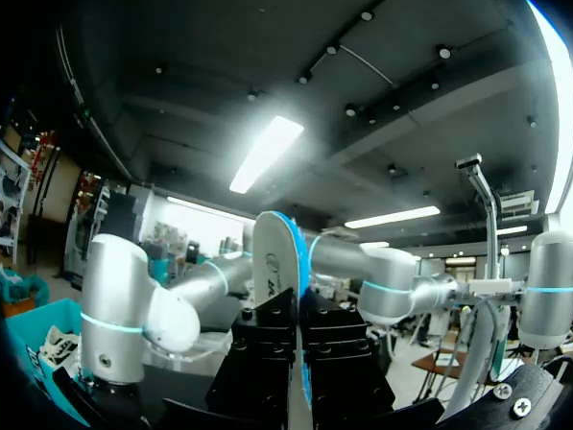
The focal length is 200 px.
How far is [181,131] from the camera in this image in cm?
311.6

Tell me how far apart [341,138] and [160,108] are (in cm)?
266.2

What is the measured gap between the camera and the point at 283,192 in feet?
13.31

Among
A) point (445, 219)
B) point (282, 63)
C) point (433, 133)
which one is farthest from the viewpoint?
point (445, 219)

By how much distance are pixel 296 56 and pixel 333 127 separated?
116.6cm

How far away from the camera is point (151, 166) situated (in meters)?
4.54

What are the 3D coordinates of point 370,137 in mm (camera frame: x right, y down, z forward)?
(958, -902, 2076)

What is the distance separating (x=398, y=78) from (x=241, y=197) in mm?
4505

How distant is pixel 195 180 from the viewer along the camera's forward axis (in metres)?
5.00

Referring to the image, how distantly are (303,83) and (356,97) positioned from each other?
644 millimetres

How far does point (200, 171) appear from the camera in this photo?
4.41 meters

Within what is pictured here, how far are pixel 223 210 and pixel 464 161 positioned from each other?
17.417 ft

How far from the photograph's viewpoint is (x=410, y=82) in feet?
5.08

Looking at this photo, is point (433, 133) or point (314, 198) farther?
point (314, 198)

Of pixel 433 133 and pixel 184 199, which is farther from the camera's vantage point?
pixel 184 199

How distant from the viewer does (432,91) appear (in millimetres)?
1302

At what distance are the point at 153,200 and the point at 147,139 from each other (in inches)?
83.78

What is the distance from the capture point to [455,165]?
2108 millimetres

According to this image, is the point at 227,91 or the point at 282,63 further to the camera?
the point at 227,91

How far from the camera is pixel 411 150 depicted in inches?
97.78

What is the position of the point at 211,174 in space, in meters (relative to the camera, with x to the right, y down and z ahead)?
(-1.749, -0.949, 4.440)

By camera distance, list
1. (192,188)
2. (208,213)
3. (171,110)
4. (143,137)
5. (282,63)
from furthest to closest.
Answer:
(208,213) → (192,188) → (143,137) → (171,110) → (282,63)

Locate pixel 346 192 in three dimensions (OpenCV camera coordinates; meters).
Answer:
(1.227, -0.465, 3.991)
